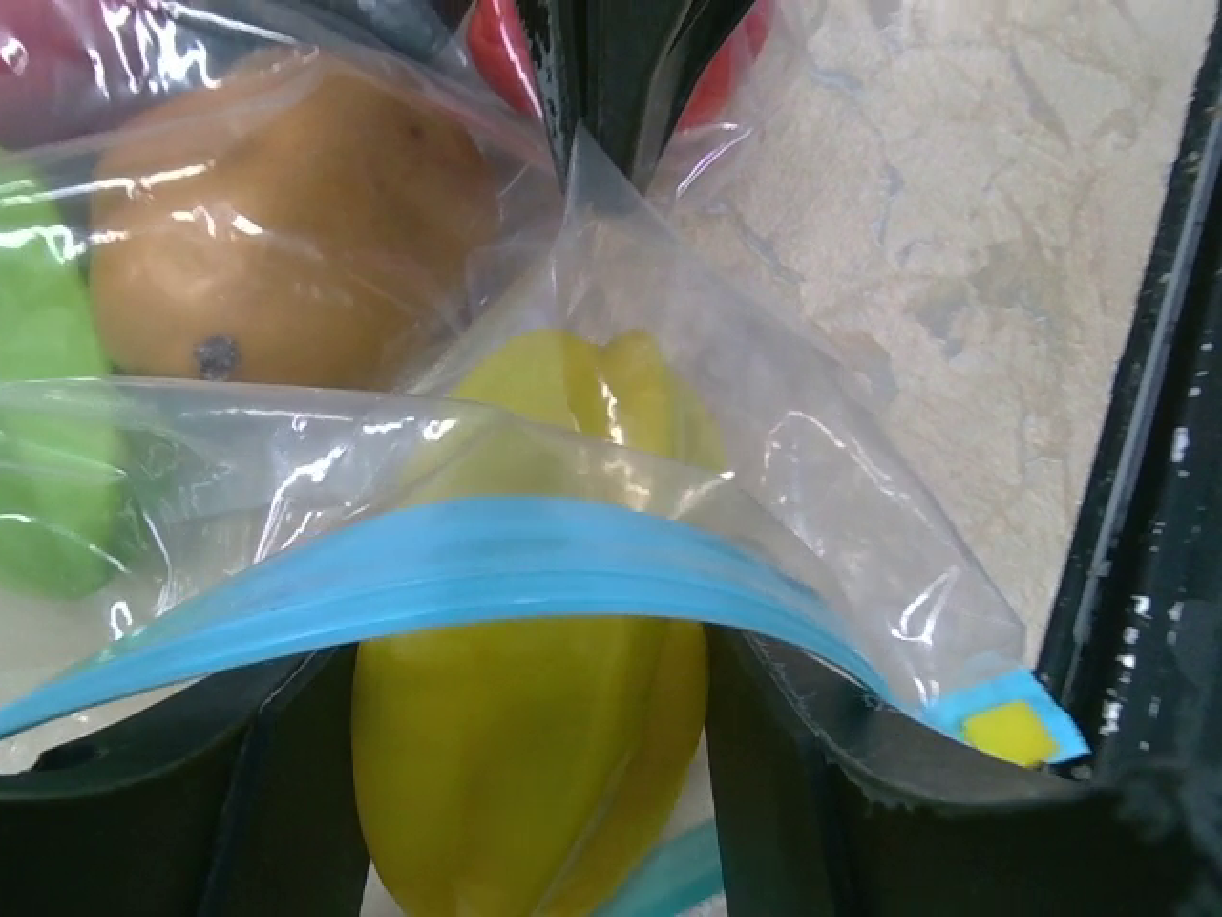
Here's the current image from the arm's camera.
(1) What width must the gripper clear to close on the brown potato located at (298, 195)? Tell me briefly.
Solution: I'd estimate 66mm.
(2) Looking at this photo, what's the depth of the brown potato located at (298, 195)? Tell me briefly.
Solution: Somewhere near 128mm.
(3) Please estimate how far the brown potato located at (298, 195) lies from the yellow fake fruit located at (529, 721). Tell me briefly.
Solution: I'd say 87mm.
